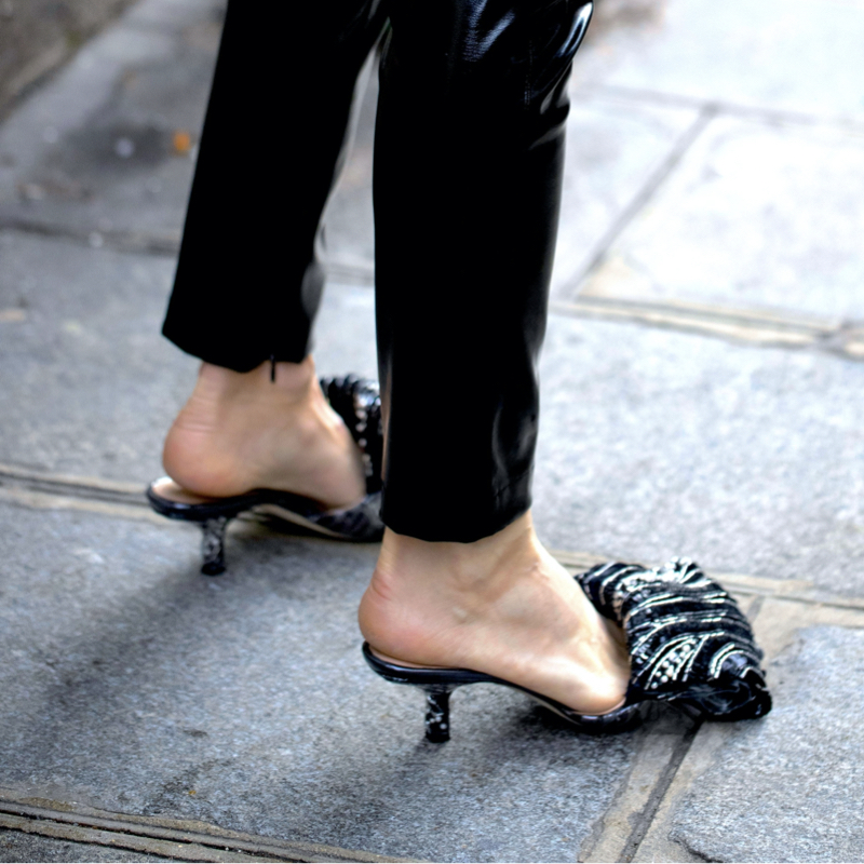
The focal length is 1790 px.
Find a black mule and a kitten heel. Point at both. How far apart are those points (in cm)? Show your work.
Black mule: at (661, 652), depth ≈ 108.5 cm
Kitten heel: at (437, 712), depth ≈ 108.4 cm
Difference in the image plane ≈ 14.0 cm
Depth difference = 108.5 − 108.4 = 0.1 cm
Distance = √(difference in the image plane² + depth difference²) = √(14.0² + 0.1²) = 14.0 cm
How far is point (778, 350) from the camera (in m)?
1.520
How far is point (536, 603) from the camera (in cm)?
107.9
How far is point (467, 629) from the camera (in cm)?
105.7
